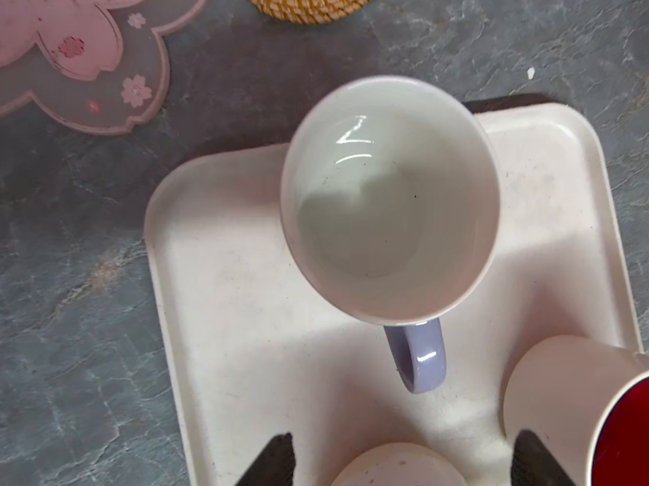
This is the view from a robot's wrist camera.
How far away from the viewer does the tray at (220,269) sit (cm)? Return JSON. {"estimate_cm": 22.9}
How far away from the viewer does the point at (347,356) sit (cm)? Return JSON. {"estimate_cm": 23.1}
Distance of the lavender cup at (386,206) from the lens (cm)? Return JSON. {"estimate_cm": 23.3}
Of the two, the point at (291,102) and the point at (416,463), which one is farther back? Return JSON. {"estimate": "point at (291,102)"}
Estimate depth: the point at (549,216). I need it in cm. Return JSON. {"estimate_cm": 23.7}
For this image, determine the depth of the point at (301,451). I need it in cm. Return JSON. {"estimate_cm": 22.9}
How far into the scene is the point at (466,379), counting from the camera (cm)? Return JSON. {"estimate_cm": 23.3}
